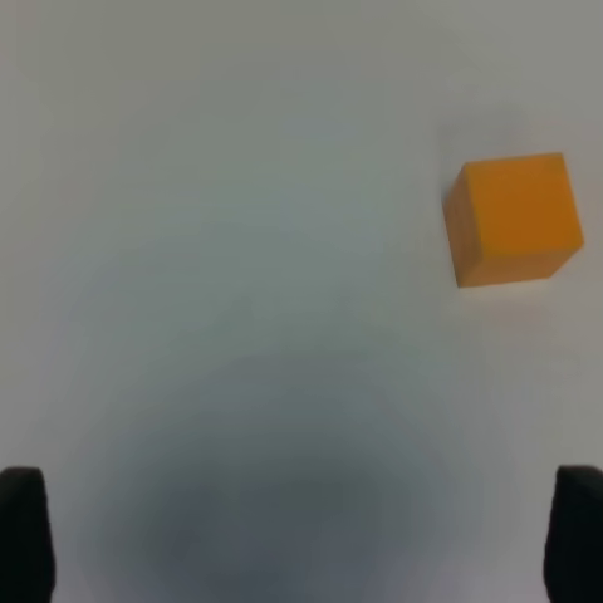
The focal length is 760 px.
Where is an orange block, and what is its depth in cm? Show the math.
Pixel: (510, 207)
Endpoints: (447, 227), (575, 212)
Size in the image = √((575 - 447)² + (227 - 212)²) = 129 px
Physical size ≈ 5.2 cm
Distance from the camera = focal length · physical size / size in the image = 760 · 5.2 / 129 = 30.6 cm
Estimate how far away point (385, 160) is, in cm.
34.7
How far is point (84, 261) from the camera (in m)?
0.326
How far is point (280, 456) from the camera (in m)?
0.301
